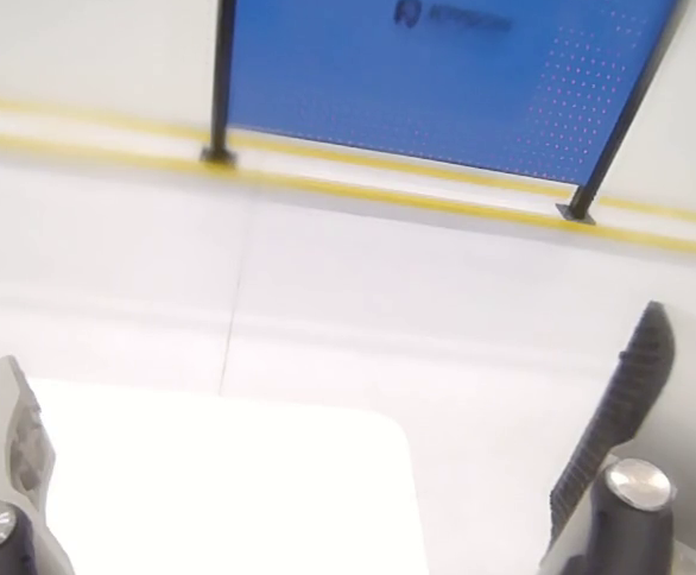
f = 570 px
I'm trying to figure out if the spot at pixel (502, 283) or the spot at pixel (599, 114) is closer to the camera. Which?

Looks like the spot at pixel (502, 283).

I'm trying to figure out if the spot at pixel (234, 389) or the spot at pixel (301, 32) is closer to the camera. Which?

Looks like the spot at pixel (234, 389).

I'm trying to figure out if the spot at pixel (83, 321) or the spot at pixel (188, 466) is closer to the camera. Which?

Looks like the spot at pixel (188, 466).

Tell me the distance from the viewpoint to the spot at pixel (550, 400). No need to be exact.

Close to 1.5 m.

